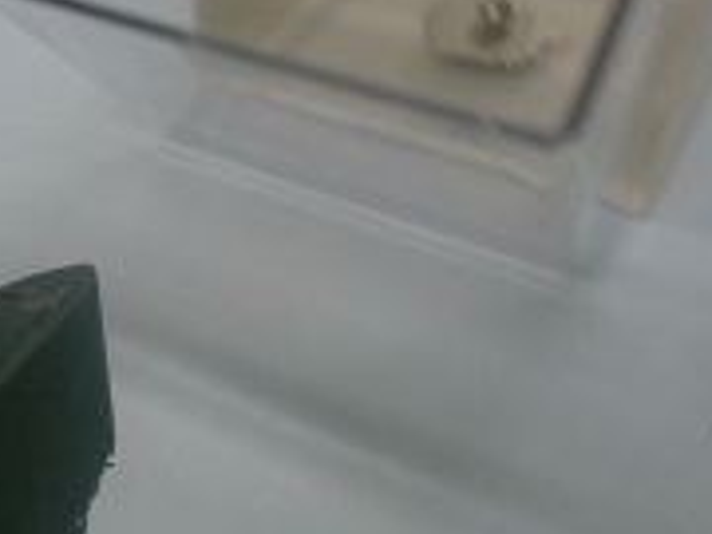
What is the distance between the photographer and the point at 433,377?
0.188 meters

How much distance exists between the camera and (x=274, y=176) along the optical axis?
23.4 cm

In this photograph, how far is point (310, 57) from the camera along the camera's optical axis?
0.860ft

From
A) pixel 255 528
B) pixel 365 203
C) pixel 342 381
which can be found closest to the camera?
pixel 255 528

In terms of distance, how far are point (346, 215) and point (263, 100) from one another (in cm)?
3.6

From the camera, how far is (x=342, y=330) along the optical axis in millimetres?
198

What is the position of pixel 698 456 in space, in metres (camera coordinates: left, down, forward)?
(-0.069, 0.039, 0.171)

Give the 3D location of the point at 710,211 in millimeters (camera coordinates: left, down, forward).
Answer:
(-89, -14, 215)

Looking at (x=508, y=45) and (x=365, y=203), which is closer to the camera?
(x=365, y=203)

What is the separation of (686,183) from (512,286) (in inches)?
2.29

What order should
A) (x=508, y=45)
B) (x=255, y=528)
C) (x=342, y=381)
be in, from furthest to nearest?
(x=508, y=45) → (x=342, y=381) → (x=255, y=528)

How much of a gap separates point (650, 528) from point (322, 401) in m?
0.071

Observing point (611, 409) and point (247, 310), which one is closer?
point (611, 409)

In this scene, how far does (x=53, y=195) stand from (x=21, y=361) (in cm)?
16.8

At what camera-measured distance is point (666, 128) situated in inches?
9.29

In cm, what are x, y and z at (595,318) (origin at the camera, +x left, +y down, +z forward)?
(-5.5, 1.2, 19.6)

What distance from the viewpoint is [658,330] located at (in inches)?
7.58

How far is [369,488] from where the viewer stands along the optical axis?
0.171 m

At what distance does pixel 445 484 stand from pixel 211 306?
0.071 meters

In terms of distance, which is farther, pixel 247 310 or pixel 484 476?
pixel 247 310

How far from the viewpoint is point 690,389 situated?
18.2 centimetres

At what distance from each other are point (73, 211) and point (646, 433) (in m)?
0.154

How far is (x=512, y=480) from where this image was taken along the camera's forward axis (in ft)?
0.560
